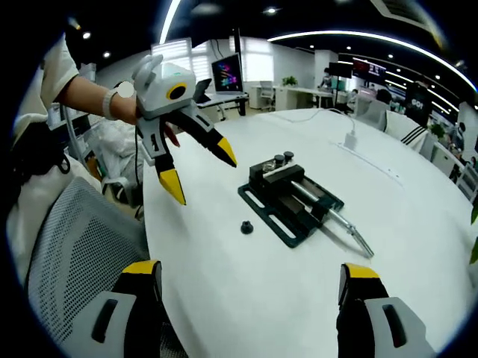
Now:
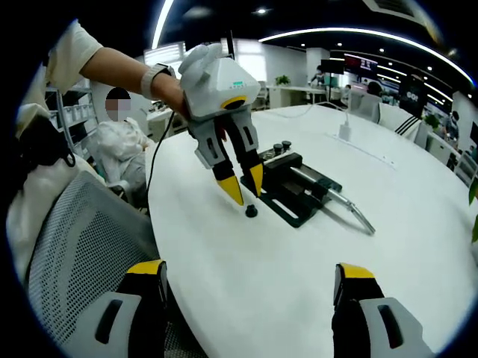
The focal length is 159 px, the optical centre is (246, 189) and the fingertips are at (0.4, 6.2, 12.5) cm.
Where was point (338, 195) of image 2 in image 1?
[339, 216]
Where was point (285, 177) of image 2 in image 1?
[285, 191]
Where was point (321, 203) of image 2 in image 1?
[320, 222]
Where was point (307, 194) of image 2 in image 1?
[307, 211]
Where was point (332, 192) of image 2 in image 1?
[333, 212]
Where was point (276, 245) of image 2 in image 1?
[270, 265]
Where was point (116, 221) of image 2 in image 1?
[110, 227]
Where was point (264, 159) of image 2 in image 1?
[263, 171]
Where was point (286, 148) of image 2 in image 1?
[288, 159]
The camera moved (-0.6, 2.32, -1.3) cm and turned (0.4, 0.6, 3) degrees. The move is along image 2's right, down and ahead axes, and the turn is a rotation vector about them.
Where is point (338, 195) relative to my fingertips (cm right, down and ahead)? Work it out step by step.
Same point in image 1: (339, 216)
Lens distortion: too large to triangulate
Estimated depth ~ 20.0 cm
Right of the camera ~ 13.2 cm
Down from the camera ~ 0.8 cm
From the fingertips = (right, down, depth) - fingertips = (13.2, 0.8, 20.0) - (0.4, 6.2, 12.5) = (12.8, -5.4, 7.5) cm
Would the fingertips close on that exact spot? no
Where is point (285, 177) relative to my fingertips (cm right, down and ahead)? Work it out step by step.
Same point in image 1: (285, 191)
Lens distortion: too large to triangulate
Estimated depth ~ 26.1 cm
Right of the camera ~ 6.6 cm
Down from the camera ~ -2.1 cm
From the fingertips = (right, down, depth) - fingertips = (6.6, -2.1, 26.1) - (0.4, 6.2, 12.5) = (6.2, -8.3, 13.6) cm
Would the fingertips close on that exact spot? no
